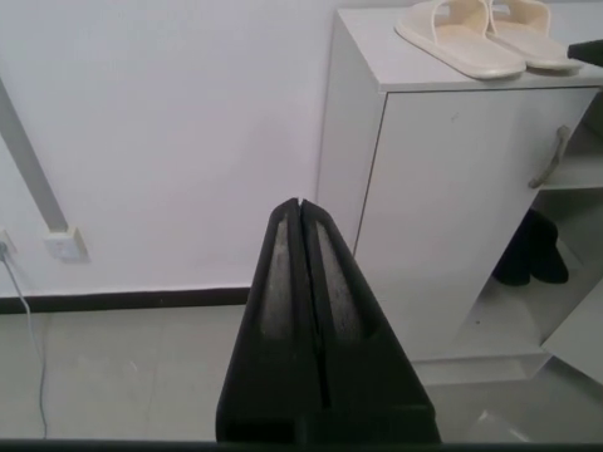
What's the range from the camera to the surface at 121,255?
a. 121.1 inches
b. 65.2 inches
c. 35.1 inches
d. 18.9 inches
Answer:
c.
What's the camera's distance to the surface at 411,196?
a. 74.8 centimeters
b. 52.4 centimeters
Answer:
b.
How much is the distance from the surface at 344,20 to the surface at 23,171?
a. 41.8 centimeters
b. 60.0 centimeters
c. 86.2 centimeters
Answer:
b.
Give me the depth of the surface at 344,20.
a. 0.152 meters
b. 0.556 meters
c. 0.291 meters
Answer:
b.
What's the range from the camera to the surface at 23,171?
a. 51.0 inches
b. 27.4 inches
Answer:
b.
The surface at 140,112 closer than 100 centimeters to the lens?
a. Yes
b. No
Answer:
a.
